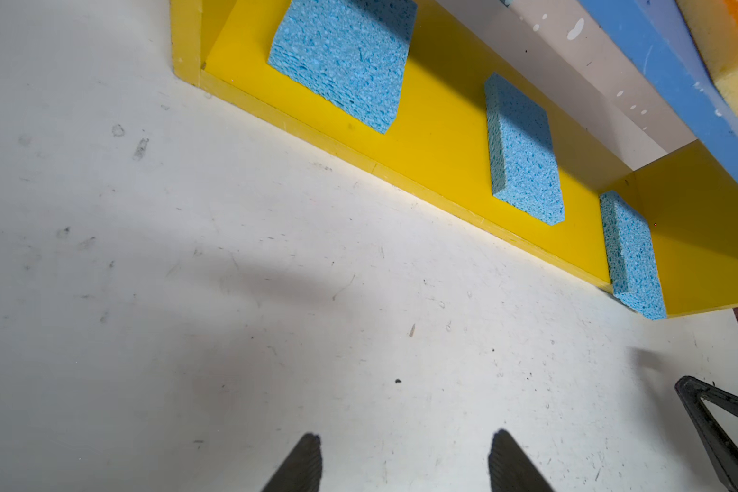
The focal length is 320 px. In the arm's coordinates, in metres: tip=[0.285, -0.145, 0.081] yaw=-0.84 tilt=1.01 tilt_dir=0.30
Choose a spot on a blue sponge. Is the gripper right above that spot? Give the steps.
Blue sponge: pixel (341, 41)
Spot straight below the gripper: (321, 431)
Gap right in the picture: about -0.020 m, ignoring height (the point only appears right of the landing spot because of the viewpoint)
Gap up in the picture: about 0.199 m
Picture right, in the arm's axes = (cos(yaw), sin(yaw)) = (cos(-0.84), sin(-0.84)) = (0.667, -0.745)
Picture up, in the arm's axes = (-sin(yaw), cos(yaw)) = (0.745, 0.667)
Move = gap right * picture right + gap up * picture up = -0.020 * (0.667, -0.745) + 0.199 * (0.745, 0.667) = (0.135, 0.148) m
Target = tip + move = (0.285, -0.145) + (0.135, 0.148) = (0.420, 0.003) m
Distance to move = sqrt(0.135^2 + 0.148^2) = 0.200 m
Lined up (within 0.02 m)? 0.200 >= 0.02, so no
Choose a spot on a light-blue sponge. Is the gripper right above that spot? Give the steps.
Light-blue sponge: pixel (629, 242)
Spot straight below the gripper: (321, 431)
Gap right in the picture: about 0.307 m
Gap up in the picture: about 0.160 m
Picture right, in the arm's axes = (cos(yaw), sin(yaw)) = (cos(-0.84), sin(-0.84)) = (0.667, -0.745)
Picture up, in the arm's axes = (-sin(yaw), cos(yaw)) = (0.745, 0.667)
Move = gap right * picture right + gap up * picture up = 0.307 * (0.667, -0.745) + 0.160 * (0.745, 0.667) = (0.324, -0.122) m
Target = tip + move = (0.285, -0.145) + (0.324, -0.122) = (0.609, -0.267) m
Distance to move = sqrt(0.324^2 + (-0.122)^2) = 0.346 m
Lined up (within 0.02 m)? 0.346 >= 0.02, so no
